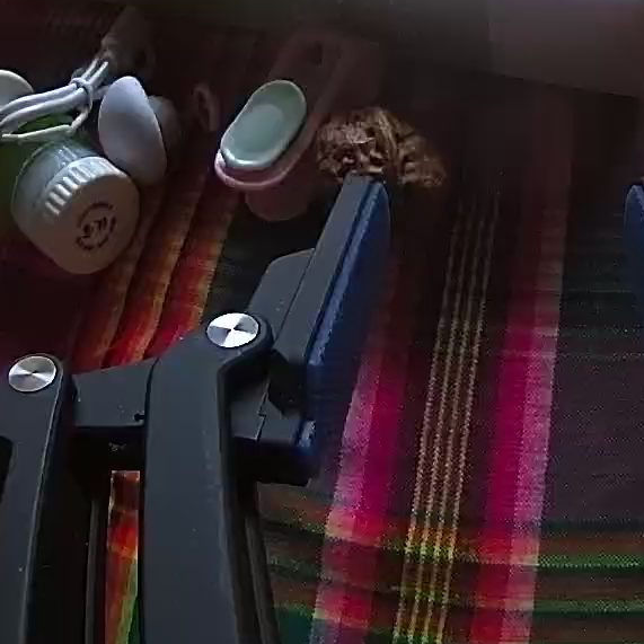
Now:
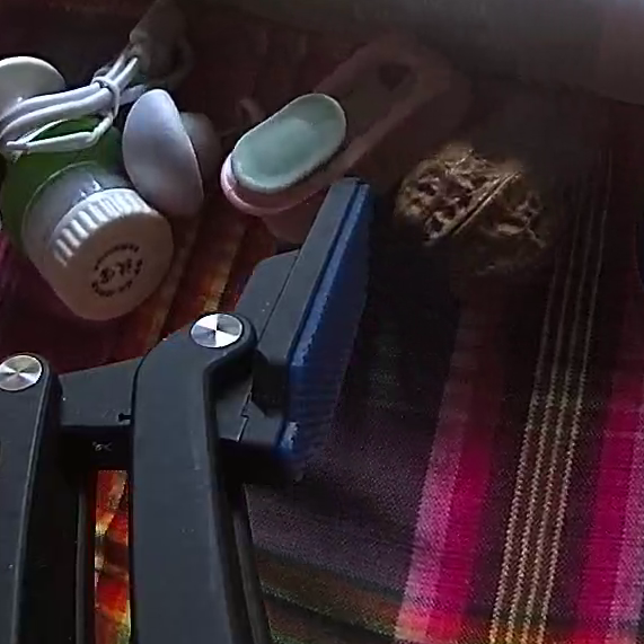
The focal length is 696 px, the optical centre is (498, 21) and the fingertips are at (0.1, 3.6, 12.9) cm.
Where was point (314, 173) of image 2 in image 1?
[285, 151]
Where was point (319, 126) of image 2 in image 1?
[284, 109]
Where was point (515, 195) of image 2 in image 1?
[420, 152]
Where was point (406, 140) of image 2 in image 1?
[334, 111]
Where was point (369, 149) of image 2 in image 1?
[317, 125]
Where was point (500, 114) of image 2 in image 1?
[410, 86]
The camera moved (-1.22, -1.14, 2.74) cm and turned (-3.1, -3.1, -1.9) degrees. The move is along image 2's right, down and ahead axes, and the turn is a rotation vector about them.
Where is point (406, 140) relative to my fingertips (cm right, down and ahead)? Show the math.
In image 1: (334, 111)
Lens distortion: small
Without the rotation = (334, 111) rotated by (3.1, 3.1, 1.9) degrees = (372, 67)
Parallax in y = 67 - 140 = -73 px
Pixels from centre = 67 - 21 = 46 px
Depth = (focal length × move down - pixels from centre × move ahead) / parallax = (696 × (-1.14) - 46 × 2.74) / (-73) = (-793.44 - 126.04) / (-73) = -919.48 / (-73) = 12.6 cm
Right of the camera = (x - centre x) × depth / focal length = (406 - 498) × 12.6 / 696 = -1.7 cm
Down from the camera = (y - centre y) × depth / focal length = (140 - 21) × 12.6 / 696 = 2.2 cm
Offset = (right, down, depth) - fingertips = (-1.7, 2.2, 12.6) - (0.1, 3.6, 12.9) = (-1.8, -1.4, -0.3) cm
Would closing now pinch that exact spot? maybe
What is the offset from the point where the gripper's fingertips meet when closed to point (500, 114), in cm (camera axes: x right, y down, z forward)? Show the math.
In image 1: (410, 86)
Lens distortion: small
Without the rotation = (410, 86) rotated by (3.1, 3.1, 1.9) degrees = (447, 46)
Parallax in y = 46 - 114 = -68 px
Pixels from centre = 46 - 21 = 25 px
Depth = (focal length × move down - pixels from centre × move ahead) / parallax = (696 × (-1.14) - 25 × 2.74) / (-68) = (-793.44 - 68.5) / (-68) = -861.94 / (-68) = 12.7 cm
Right of the camera = (x - centre x) × depth / focal length = (500 - 498) × 12.7 / 696 = 0.0 cm
Down from the camera = (y - centre y) × depth / focal length = (114 - 21) × 12.7 / 696 = 1.7 cm
Offset = (right, down, depth) - fingertips = (0.0, 1.7, 12.7) - (0.1, 3.6, 12.9) = (-0.1, -1.9, -0.2) cm
Would closing now pinch that exact spot? no
